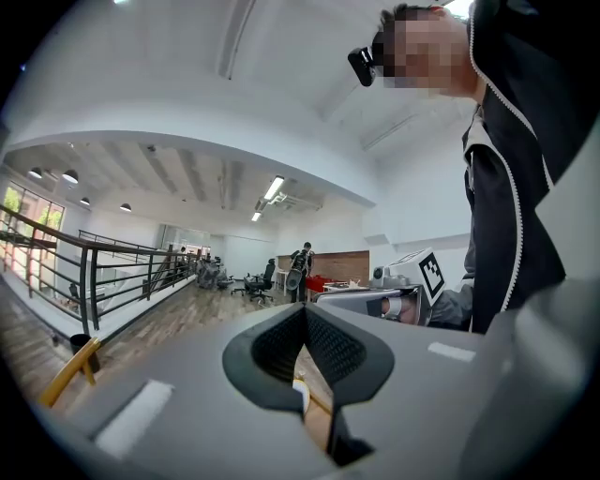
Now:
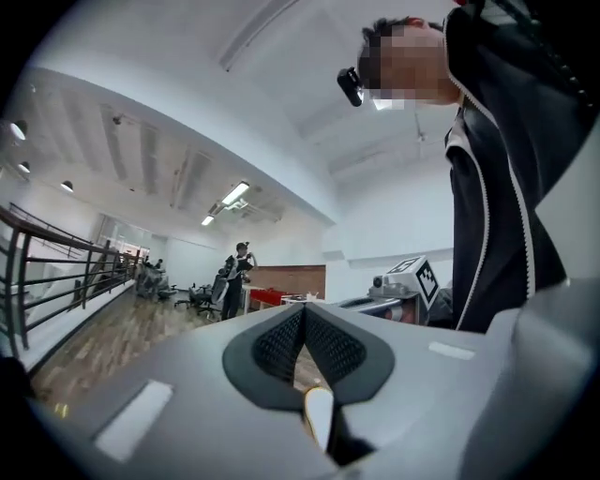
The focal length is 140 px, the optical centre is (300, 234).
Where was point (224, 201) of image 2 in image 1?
[266, 196]
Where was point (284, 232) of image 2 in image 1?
[327, 219]
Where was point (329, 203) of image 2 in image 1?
[366, 183]
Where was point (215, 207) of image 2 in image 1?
[259, 204]
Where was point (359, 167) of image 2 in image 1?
[394, 137]
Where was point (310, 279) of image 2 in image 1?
[354, 266]
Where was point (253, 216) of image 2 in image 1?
[296, 206]
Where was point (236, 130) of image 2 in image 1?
[251, 131]
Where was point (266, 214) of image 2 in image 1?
[307, 203]
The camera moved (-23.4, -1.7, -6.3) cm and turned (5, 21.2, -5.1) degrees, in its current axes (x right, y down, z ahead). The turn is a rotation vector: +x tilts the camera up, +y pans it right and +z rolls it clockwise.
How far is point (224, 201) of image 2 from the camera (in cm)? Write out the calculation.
Match in image 1: (266, 196)
Lens distortion: too large to triangulate
Depth ≈ 328.0 cm
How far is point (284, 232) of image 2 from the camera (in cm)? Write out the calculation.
Match in image 1: (327, 219)
Lens distortion: small
Without the rotation = (327, 219) rotated by (-5, -21.2, 5.1) degrees = (275, 232)
Disparity in x = 275 − 284 = -9 px, too small to triangulate
Depth ≈ 376.4 cm
